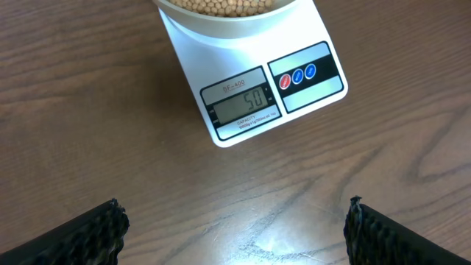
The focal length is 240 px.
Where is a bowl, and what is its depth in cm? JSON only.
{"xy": [224, 28], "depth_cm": 16.8}
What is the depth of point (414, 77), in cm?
26.6
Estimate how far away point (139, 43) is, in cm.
25.3
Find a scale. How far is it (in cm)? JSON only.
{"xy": [263, 77], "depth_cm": 23.7}
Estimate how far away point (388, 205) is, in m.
0.251
